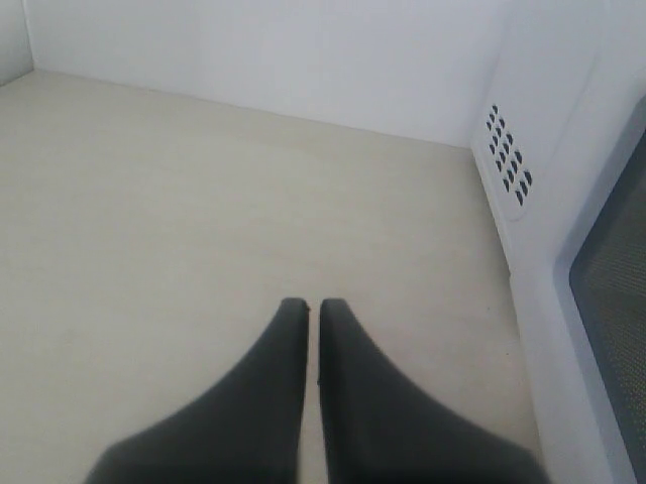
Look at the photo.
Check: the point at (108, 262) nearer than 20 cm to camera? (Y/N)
N

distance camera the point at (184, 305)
36.3 cm

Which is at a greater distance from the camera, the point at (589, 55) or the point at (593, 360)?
The point at (589, 55)

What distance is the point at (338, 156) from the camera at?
59.5 cm

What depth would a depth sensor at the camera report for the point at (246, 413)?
6.7 cm

